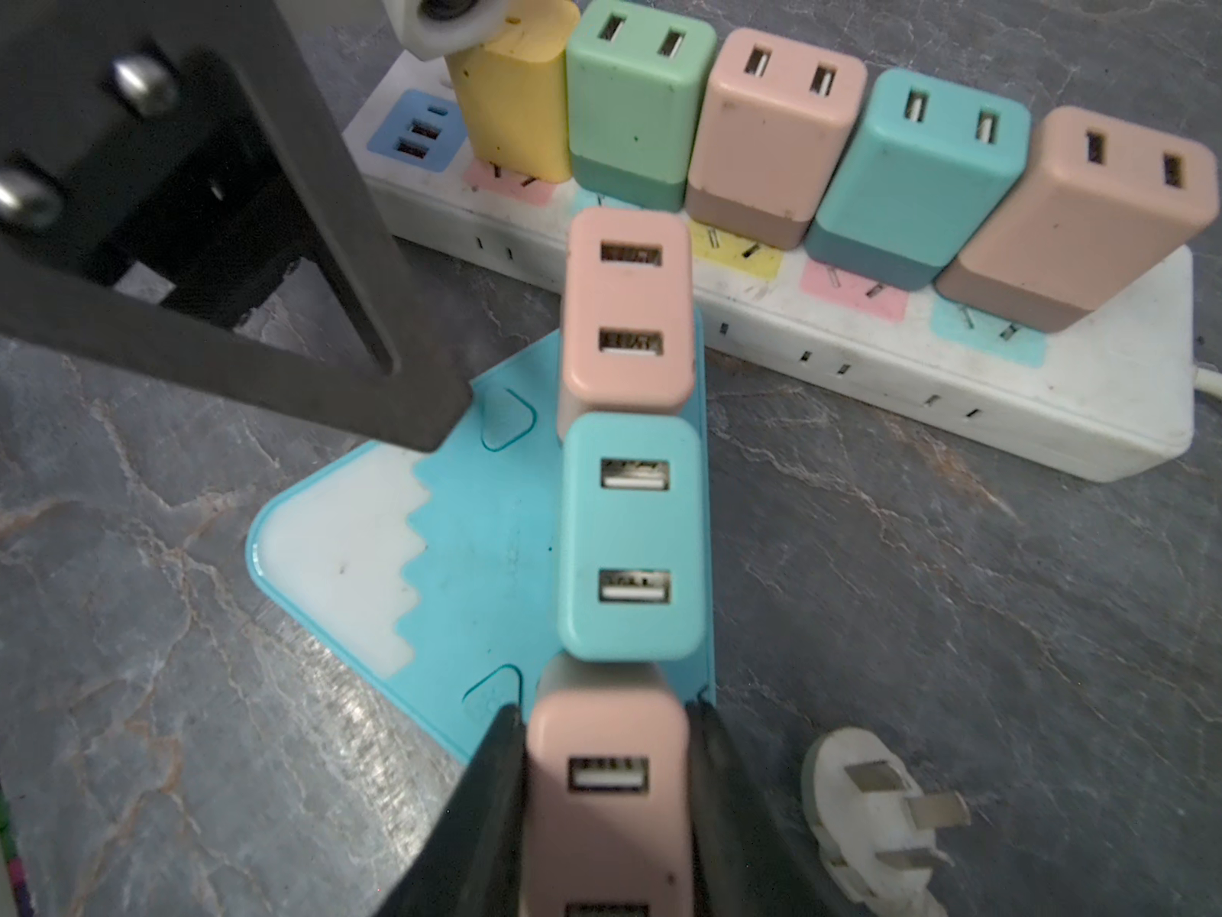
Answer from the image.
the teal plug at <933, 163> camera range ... 13.4 centimetres
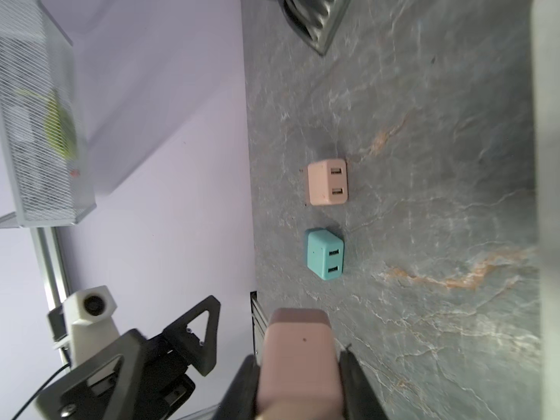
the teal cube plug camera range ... 25.7 centimetres
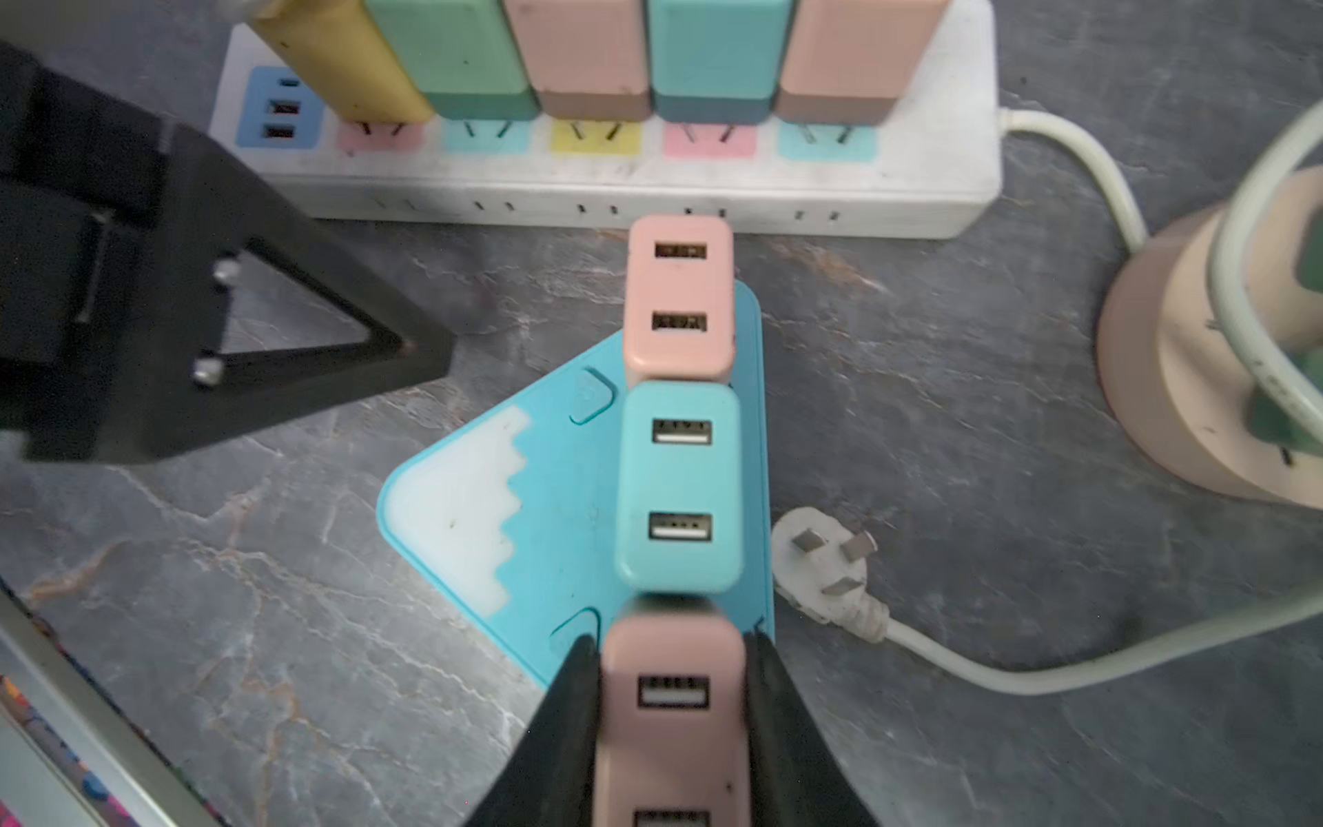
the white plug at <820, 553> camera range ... 17.2 centimetres
